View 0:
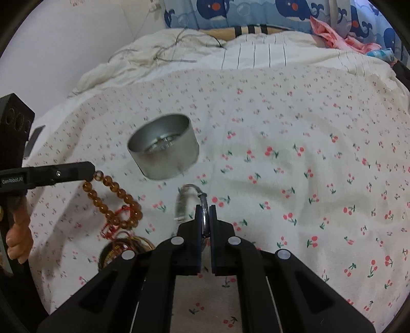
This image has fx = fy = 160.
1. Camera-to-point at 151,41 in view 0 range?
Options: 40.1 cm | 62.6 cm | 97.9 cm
62.6 cm
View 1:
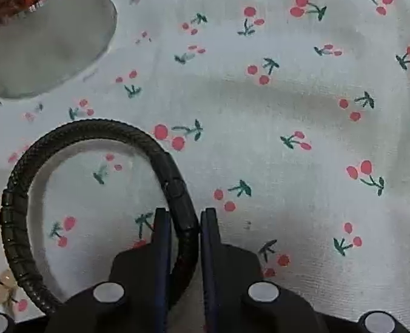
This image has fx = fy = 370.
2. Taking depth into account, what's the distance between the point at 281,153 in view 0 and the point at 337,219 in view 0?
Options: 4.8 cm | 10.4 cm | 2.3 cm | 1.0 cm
10.4 cm
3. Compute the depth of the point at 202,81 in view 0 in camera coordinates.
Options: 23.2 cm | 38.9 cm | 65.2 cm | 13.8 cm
38.9 cm
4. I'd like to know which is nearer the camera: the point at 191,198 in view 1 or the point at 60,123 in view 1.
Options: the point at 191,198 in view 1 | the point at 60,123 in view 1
the point at 191,198 in view 1
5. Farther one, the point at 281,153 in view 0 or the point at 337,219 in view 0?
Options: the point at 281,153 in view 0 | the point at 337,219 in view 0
the point at 281,153 in view 0
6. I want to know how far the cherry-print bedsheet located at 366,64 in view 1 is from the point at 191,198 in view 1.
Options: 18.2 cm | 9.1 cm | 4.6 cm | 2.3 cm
9.1 cm
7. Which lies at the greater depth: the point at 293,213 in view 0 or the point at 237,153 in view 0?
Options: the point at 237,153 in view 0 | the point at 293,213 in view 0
the point at 237,153 in view 0
